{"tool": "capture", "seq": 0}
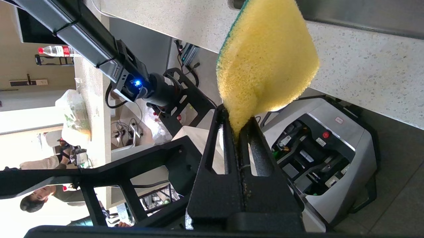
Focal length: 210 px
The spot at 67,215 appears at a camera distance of two hundred ninety-eight centimetres.
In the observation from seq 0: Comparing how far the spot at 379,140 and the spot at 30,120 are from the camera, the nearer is the spot at 379,140.
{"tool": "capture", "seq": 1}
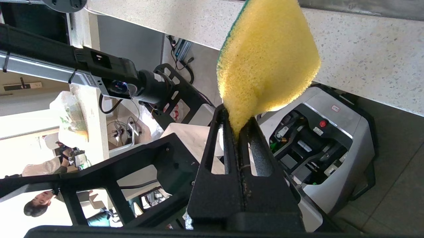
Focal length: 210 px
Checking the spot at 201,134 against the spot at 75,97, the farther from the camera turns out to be the spot at 75,97.
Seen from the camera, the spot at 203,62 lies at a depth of one hundred seventy-one centimetres.
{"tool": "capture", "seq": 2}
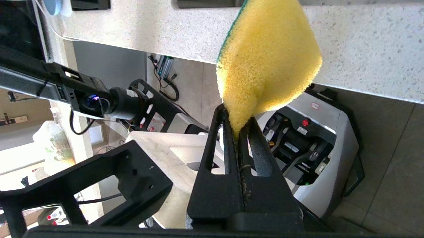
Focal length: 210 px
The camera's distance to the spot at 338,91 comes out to one hundred three centimetres.
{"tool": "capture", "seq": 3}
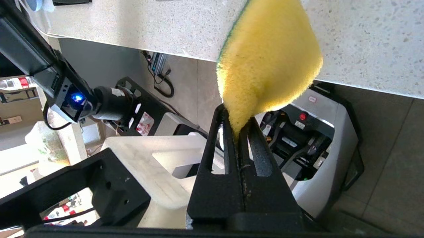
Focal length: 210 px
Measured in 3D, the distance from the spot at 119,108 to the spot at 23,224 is thirty-seven centimetres.
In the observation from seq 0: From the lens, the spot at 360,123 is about eighty-five centimetres away.
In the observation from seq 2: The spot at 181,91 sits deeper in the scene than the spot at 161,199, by one hundred fifty-five centimetres.
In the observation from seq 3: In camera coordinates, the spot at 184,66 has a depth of one hundred sixty-five centimetres.
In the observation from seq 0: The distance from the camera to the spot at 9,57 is two hundred forty-two centimetres.
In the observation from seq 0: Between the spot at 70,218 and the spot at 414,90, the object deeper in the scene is the spot at 70,218.
